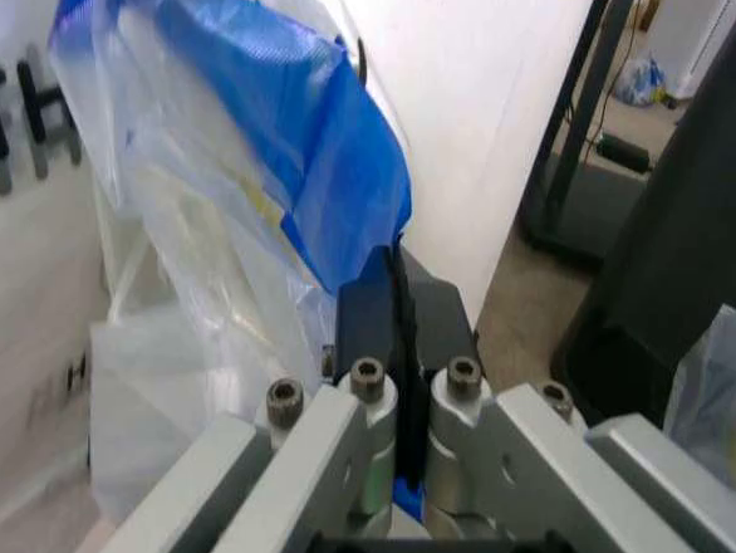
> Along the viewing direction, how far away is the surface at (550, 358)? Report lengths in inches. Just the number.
33.3
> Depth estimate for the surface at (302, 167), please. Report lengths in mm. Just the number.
141
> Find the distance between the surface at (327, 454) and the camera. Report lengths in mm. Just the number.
68
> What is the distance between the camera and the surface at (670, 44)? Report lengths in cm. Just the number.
211.1
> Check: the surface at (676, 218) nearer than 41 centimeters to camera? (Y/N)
N
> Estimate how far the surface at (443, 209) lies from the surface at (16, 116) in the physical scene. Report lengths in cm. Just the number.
42.8
